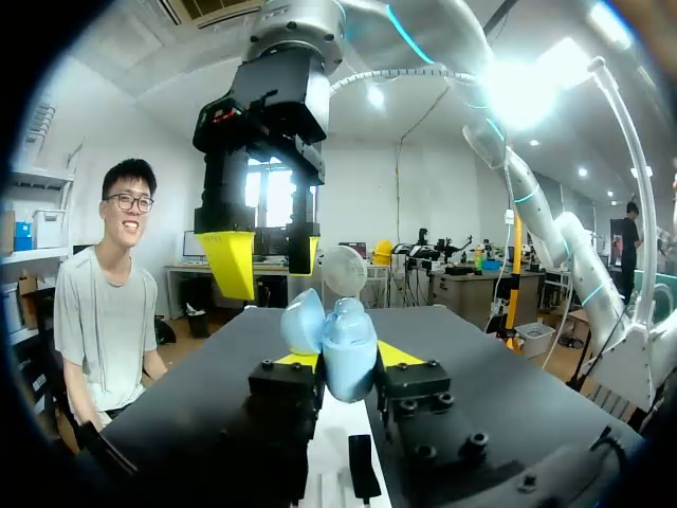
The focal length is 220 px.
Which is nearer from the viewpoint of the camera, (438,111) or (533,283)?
(533,283)

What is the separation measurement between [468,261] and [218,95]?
135.44 inches

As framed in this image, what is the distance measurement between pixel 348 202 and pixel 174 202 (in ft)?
7.589

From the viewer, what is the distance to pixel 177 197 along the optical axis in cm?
215.8

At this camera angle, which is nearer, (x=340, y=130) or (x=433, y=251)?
(x=433, y=251)

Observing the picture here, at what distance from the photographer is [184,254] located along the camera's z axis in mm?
2256

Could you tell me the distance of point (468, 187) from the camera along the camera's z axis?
277.3cm

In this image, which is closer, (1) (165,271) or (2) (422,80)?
(2) (422,80)

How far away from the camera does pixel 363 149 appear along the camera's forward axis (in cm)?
277.9

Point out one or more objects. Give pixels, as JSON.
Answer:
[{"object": "case", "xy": [336, 342]}]

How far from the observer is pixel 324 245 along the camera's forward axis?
111.55 inches

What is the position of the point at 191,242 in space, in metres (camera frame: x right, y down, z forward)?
(-1.948, -0.200, 2.274)

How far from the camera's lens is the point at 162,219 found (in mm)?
1928

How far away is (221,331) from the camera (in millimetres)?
480

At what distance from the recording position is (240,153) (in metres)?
0.098

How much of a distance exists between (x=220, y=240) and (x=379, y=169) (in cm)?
298.5

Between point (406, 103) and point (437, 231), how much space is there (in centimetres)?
170.0

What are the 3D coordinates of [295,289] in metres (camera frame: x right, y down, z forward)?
(-0.580, 0.335, 2.387)
